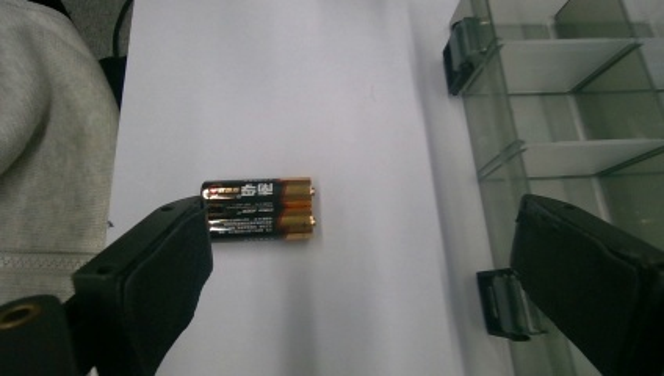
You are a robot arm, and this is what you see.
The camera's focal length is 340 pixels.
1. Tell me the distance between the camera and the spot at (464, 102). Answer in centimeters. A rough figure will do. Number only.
18
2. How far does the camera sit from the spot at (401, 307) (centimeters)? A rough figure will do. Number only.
15
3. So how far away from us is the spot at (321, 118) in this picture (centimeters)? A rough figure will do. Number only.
18
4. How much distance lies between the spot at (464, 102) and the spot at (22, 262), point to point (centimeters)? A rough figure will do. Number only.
24
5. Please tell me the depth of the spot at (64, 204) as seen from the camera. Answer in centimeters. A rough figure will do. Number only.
19
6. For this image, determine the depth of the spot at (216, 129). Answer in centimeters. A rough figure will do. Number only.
17
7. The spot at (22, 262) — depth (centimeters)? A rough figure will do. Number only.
17
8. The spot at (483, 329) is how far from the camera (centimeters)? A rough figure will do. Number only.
15
